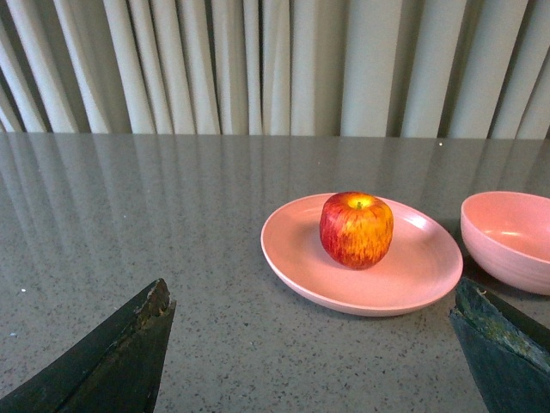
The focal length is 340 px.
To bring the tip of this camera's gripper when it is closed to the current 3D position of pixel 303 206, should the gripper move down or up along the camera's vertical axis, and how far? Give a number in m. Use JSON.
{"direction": "up", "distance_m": 0.027}

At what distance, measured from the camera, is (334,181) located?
537 millimetres

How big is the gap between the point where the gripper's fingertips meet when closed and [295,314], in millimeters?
201

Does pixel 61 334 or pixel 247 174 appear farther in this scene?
pixel 247 174

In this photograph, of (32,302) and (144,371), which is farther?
(32,302)

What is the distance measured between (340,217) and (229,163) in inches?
12.98

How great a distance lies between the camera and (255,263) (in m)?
0.352

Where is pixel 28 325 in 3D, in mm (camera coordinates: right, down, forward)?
(-202, 94, 279)

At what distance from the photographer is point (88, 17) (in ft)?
2.116

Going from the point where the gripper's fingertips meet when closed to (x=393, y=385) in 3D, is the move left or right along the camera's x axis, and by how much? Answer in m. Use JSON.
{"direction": "right", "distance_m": 0.072}

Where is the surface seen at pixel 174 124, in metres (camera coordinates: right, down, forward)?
(-0.214, -0.187, 0.735)

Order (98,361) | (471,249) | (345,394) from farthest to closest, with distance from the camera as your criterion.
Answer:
(471,249)
(345,394)
(98,361)

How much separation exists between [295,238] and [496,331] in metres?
0.299

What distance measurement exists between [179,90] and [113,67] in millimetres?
144

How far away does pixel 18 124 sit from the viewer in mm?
747

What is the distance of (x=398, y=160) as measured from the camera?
622 mm

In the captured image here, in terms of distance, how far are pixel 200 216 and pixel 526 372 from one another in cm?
39.7

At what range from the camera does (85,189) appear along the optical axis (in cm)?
50.9

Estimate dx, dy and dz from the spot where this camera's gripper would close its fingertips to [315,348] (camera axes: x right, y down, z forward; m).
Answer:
(0.023, 0.083, 0.160)

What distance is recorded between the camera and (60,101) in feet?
2.346

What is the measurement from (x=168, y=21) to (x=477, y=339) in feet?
2.296

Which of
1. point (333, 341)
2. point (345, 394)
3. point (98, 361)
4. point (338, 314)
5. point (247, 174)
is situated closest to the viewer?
point (98, 361)

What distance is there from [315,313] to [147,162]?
44.2 centimetres

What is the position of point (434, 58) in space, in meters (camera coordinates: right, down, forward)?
(0.301, -0.289, 0.642)

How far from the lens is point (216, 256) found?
36.3cm

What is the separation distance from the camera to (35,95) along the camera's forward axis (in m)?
0.725

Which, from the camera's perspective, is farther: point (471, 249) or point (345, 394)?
point (471, 249)
